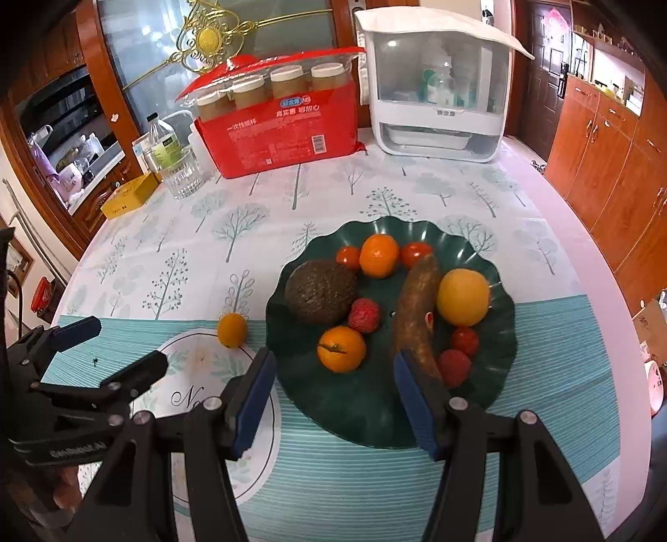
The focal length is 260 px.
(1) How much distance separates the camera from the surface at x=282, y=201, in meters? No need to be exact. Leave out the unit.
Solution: 0.38
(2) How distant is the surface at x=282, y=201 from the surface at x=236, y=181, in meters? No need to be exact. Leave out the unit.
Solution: 0.15
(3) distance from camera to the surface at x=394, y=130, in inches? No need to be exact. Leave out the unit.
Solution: 15
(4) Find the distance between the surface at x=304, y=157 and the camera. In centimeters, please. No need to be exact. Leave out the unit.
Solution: 44
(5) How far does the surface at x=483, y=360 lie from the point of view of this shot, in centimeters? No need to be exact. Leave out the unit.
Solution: 19
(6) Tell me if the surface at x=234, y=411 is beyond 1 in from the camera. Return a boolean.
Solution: true
